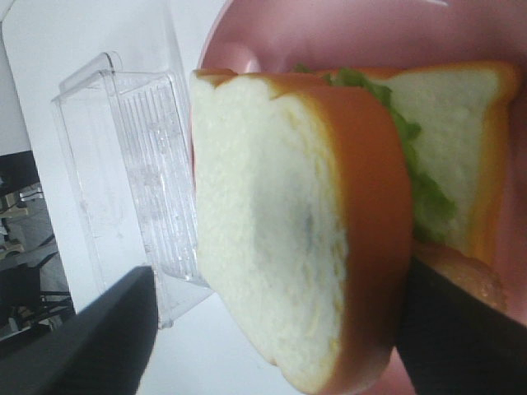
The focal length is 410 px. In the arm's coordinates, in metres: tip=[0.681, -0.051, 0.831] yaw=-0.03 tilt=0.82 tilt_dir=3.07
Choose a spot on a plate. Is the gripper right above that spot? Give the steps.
Plate: pixel (257, 34)
Spot straight below the gripper: (275, 283)
Gap right in the picture ≈ -0.082 m
Gap up in the picture ≈ 0.071 m
Picture right, in the arm's axes = (cos(yaw), sin(yaw)) = (cos(-0.03), sin(-0.03)) = (1.000, -0.030)
Picture up, in the arm's axes = (-sin(yaw), cos(yaw)) = (0.030, 1.000)
Move = gap right * picture right + gap up * picture up = -0.082 * (1.000, -0.030) + 0.071 * (0.030, 1.000) = (-0.080, 0.073) m
Target = tip + move = (0.681, -0.051) + (-0.080, 0.073) = (0.601, 0.022) m
Length of the move = sqrt((-0.080)^2 + 0.073^2) = 0.108 m
Lined up (within 0.02 m)? 0.108 >= 0.02, so no
